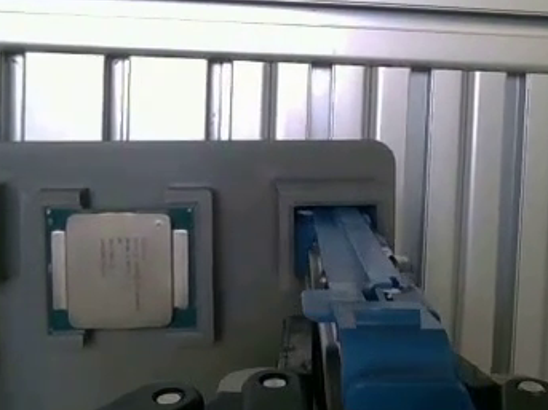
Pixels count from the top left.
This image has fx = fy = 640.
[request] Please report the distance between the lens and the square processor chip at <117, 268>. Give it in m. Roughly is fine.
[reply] about 0.23 metres
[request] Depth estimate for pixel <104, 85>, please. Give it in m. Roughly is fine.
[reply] about 0.25 metres
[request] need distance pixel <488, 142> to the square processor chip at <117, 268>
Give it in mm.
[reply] about 158 millimetres
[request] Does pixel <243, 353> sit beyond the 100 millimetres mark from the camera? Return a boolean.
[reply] true
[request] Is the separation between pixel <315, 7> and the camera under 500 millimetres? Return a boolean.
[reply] true
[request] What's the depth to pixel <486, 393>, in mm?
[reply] about 114 millimetres
